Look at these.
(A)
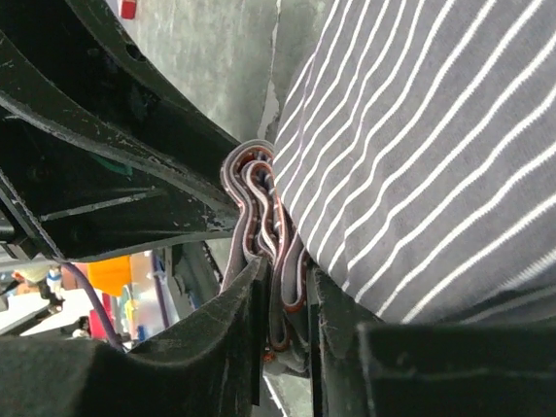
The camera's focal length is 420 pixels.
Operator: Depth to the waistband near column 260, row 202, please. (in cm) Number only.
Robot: 15.1
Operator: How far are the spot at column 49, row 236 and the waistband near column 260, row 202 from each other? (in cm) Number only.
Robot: 8.7
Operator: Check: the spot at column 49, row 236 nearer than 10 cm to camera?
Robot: no
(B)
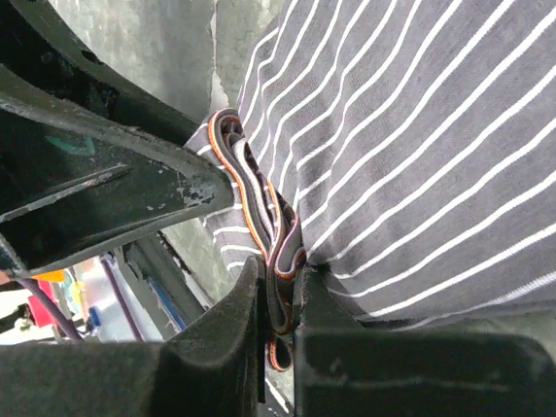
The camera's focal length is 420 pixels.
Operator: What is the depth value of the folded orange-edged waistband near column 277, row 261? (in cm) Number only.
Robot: 13.3
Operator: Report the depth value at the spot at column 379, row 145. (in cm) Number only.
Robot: 10.4
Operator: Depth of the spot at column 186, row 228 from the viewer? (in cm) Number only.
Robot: 26.1
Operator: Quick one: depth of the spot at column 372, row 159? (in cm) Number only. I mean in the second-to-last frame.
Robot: 11.1
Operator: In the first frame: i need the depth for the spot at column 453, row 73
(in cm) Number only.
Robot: 9.0
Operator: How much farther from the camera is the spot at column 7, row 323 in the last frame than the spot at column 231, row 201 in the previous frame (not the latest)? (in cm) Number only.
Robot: 121.5
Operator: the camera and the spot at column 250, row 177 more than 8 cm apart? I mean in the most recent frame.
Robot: yes
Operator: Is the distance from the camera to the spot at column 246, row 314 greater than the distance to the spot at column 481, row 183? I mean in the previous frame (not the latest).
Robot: yes
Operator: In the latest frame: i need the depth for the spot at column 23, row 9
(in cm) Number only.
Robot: 16.7
